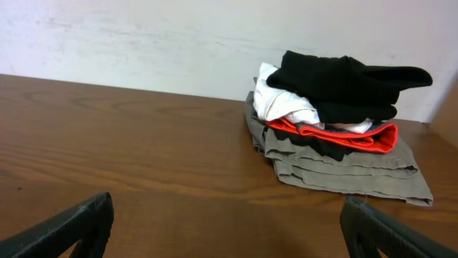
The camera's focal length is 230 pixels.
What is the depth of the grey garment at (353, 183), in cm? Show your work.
Physical span: about 22.7 cm
Edge pixels: (278, 178), (428, 188)
Apparent span = sqrt((428 - 278)^2 + (188 - 178)^2) = 150 px
Distance from the camera = focal length * physical span / apparent span = 230 * 22.7 / 150 = 34.8 cm
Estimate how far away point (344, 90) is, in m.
0.332
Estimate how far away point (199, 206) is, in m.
0.306
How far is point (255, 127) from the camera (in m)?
0.403
